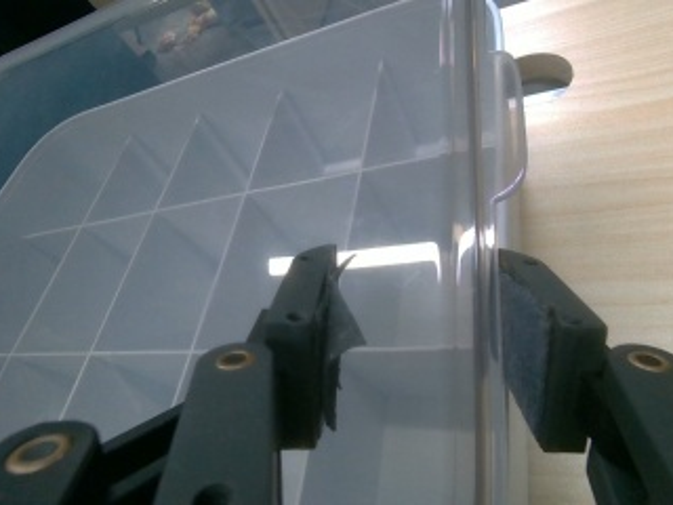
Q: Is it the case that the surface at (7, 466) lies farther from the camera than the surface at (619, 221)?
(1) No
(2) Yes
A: 1
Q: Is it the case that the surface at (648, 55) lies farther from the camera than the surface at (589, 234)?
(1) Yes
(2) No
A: 1
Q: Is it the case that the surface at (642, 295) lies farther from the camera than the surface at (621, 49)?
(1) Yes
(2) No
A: 2
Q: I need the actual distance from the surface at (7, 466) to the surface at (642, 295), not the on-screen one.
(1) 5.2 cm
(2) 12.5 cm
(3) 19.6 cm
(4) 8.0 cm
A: 3
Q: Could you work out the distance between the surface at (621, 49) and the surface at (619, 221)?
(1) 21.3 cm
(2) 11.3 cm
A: 2
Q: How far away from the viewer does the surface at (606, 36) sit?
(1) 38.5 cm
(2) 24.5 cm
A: 2
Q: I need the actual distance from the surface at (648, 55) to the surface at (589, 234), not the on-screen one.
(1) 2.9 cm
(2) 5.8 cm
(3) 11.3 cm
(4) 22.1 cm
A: 3
